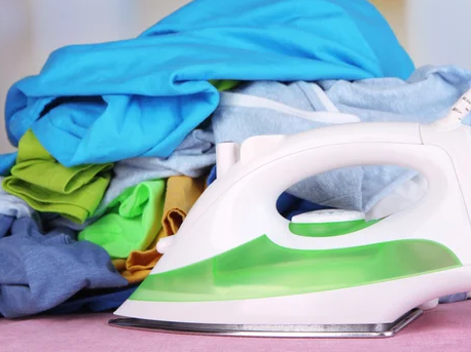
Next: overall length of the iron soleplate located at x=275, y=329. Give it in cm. about 20.2 cm
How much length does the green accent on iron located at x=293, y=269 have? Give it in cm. about 22.2 cm
